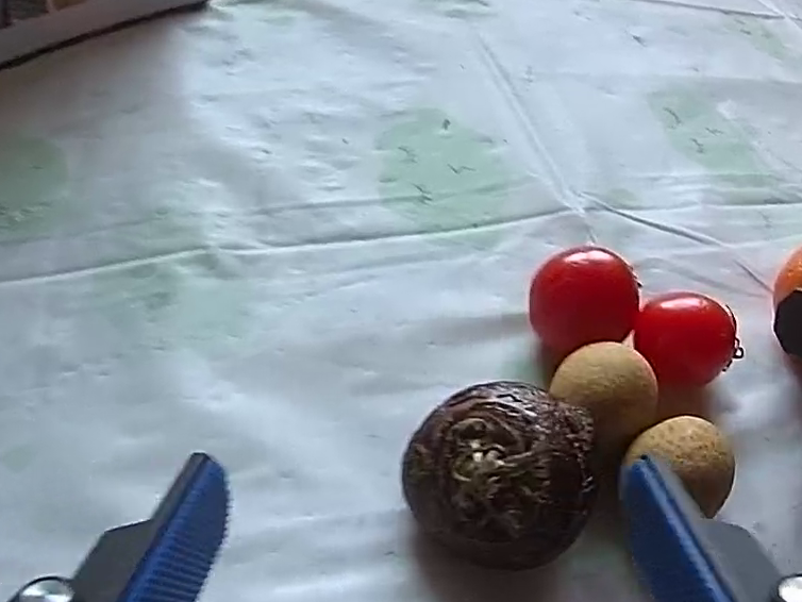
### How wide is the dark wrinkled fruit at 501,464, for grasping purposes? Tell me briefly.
I'd say 3.9 cm.

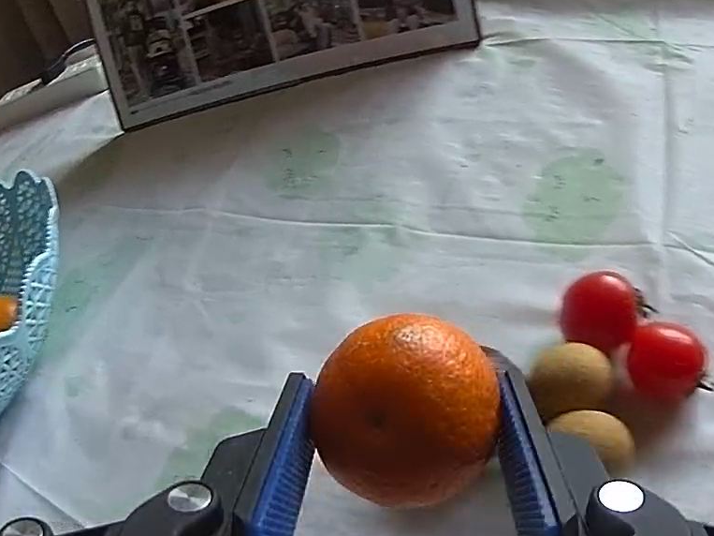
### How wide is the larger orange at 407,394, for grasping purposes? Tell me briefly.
I'd say 3.7 cm.

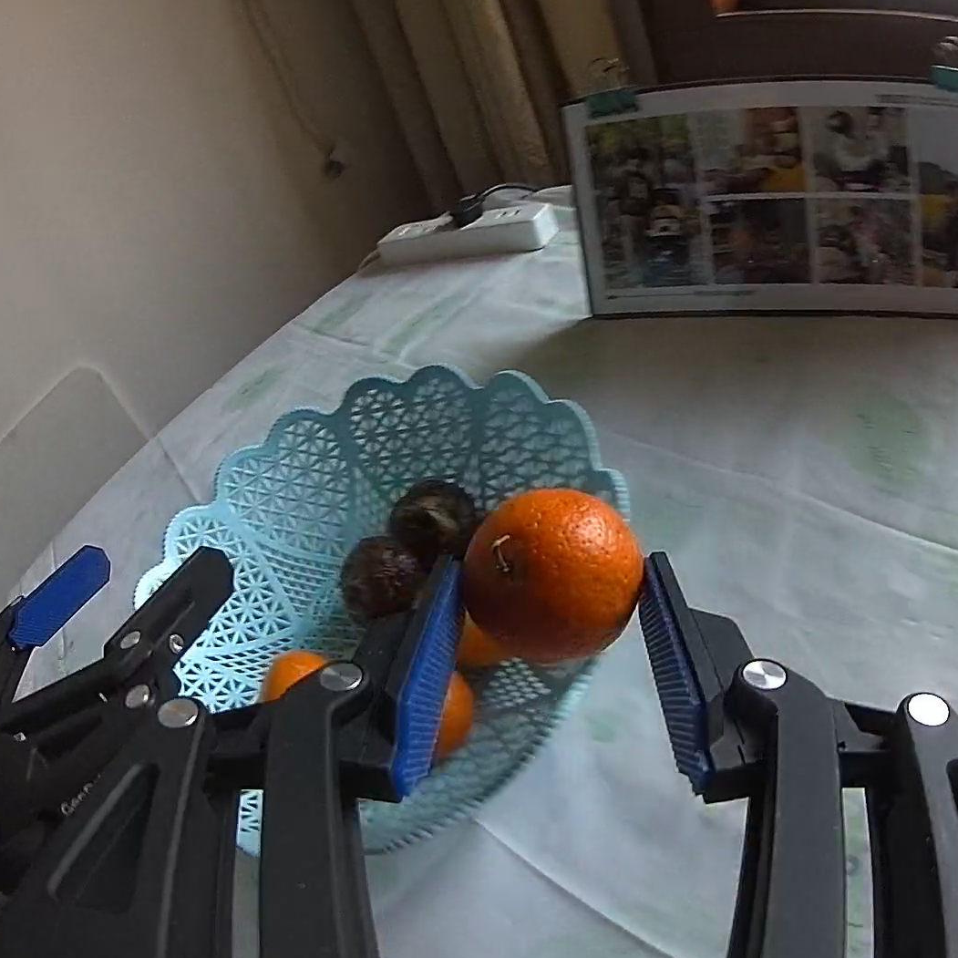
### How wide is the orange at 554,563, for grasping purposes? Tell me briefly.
I'd say 3.6 cm.

